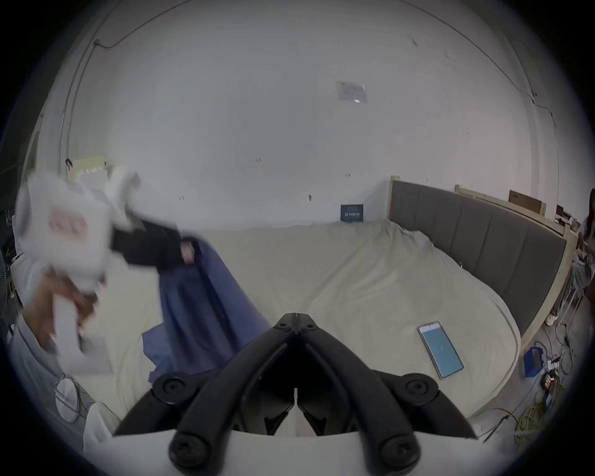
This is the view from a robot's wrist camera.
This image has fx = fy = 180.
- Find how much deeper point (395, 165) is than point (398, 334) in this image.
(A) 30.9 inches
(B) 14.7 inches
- (A)
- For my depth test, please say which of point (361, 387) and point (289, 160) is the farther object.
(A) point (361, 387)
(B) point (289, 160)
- (B)
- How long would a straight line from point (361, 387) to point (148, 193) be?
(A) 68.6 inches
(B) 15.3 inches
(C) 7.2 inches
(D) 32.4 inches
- (A)
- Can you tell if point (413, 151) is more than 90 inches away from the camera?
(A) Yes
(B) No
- (B)
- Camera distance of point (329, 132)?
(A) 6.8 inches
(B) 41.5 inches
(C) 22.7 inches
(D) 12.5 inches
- (B)
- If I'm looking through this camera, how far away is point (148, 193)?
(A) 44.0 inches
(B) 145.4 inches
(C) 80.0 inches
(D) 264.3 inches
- (A)
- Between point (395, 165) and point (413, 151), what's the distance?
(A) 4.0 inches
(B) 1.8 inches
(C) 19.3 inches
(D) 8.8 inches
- (D)
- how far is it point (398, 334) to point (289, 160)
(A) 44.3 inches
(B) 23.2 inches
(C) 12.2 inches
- (A)
